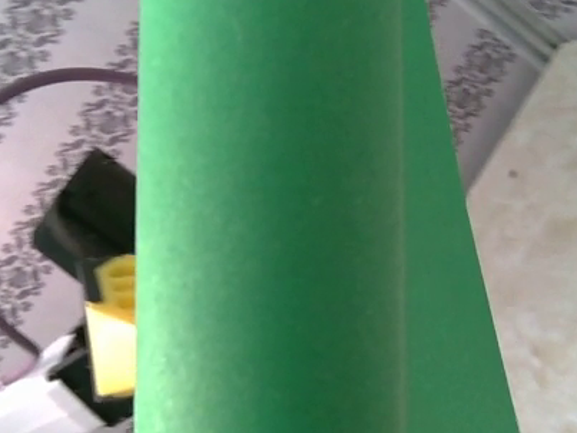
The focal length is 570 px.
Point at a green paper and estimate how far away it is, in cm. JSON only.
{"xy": [271, 201], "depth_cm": 5.5}
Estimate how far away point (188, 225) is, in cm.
5.7
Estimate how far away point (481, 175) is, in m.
0.789
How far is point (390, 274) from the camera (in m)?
0.060
